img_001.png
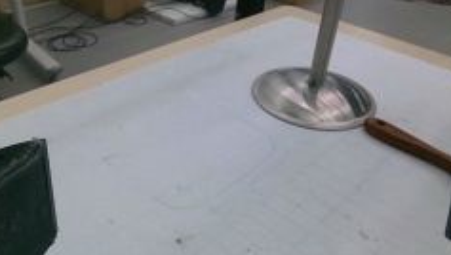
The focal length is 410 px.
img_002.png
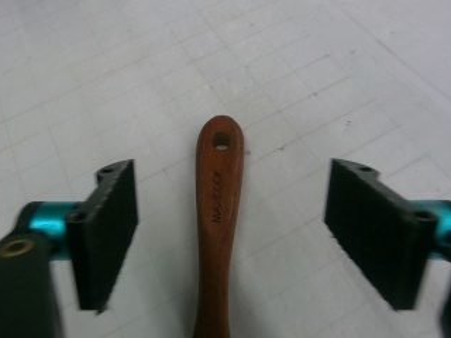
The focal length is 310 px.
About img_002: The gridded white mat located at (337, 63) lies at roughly 18.6 cm from the camera.
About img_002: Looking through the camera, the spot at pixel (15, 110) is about 17.7 cm away.
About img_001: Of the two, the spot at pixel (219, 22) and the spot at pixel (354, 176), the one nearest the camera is the spot at pixel (354, 176).
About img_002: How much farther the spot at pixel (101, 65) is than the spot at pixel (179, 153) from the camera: 2.8 cm.
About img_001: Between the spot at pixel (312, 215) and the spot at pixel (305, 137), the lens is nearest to the spot at pixel (312, 215).
